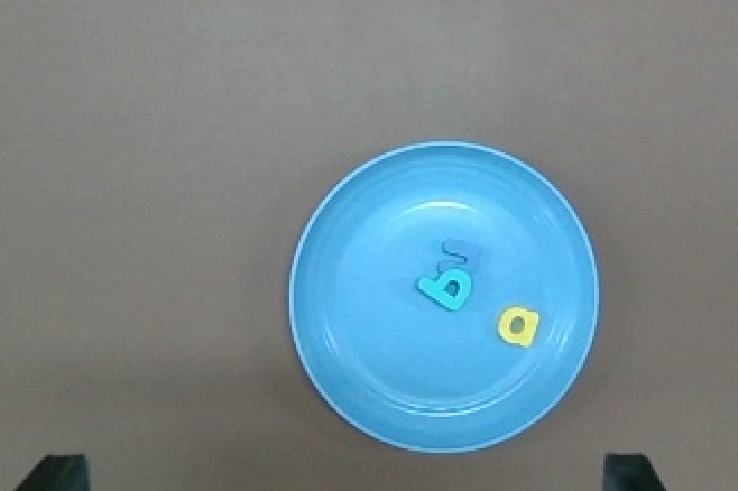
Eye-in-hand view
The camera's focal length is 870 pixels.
distance from camera to the blue plate at [445, 265] (millimeters) ... 570
width of the blue plate at [445, 265] in scene (millimeters) ... 197
